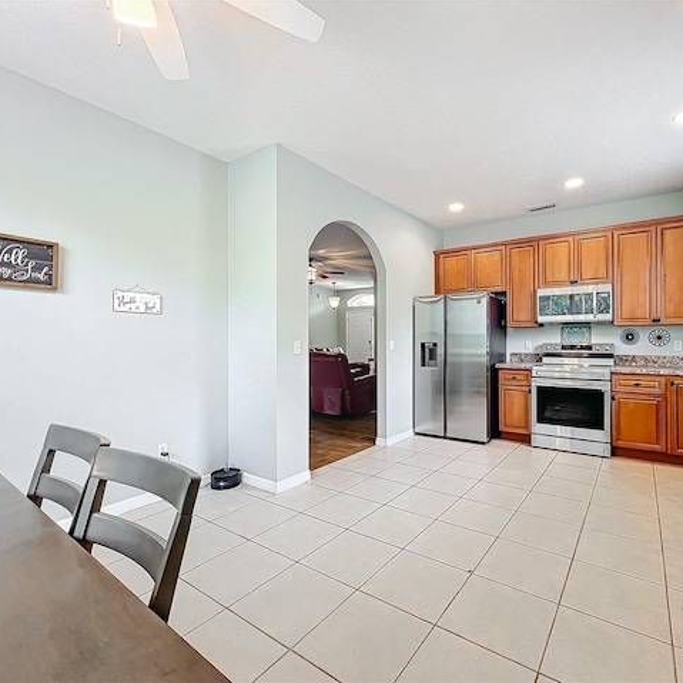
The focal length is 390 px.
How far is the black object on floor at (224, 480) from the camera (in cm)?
314.3
